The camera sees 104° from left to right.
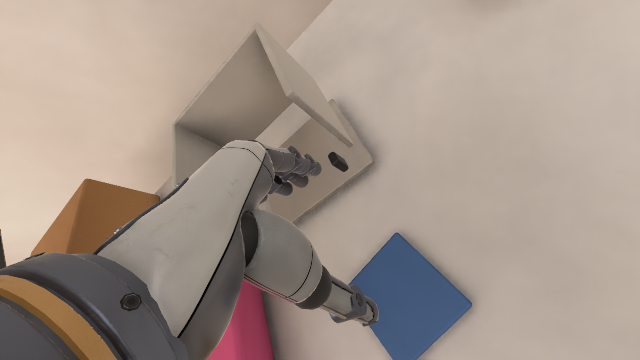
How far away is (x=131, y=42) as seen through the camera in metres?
0.582

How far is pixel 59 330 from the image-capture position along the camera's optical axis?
46 mm

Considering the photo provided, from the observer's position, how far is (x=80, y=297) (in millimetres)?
51

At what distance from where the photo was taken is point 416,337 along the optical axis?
7.92 inches

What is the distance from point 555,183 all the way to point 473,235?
0.221 ft

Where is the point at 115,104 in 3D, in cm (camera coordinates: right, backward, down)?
(-54.9, -67.2, -20.3)

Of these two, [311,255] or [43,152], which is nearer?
[311,255]

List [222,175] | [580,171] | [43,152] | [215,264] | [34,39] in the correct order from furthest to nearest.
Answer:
[43,152] → [34,39] → [580,171] → [222,175] → [215,264]

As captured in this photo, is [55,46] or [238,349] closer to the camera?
[238,349]

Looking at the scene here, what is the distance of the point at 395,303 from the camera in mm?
218

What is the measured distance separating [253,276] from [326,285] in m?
0.038

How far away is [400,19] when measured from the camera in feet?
1.060

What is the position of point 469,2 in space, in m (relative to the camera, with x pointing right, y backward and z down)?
(0.163, -0.272, -0.193)

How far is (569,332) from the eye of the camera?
0.519ft

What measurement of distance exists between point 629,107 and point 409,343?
234 mm

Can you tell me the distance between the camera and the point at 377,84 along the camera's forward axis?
312 millimetres

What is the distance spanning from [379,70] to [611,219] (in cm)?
25.3

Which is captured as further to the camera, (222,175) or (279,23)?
(279,23)

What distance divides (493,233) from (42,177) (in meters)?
1.128

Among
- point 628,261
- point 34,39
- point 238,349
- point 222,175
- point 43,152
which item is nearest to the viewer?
point 222,175

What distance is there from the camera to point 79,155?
74.5 centimetres

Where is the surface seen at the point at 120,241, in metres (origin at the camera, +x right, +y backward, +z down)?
(-0.057, -0.071, 0.017)
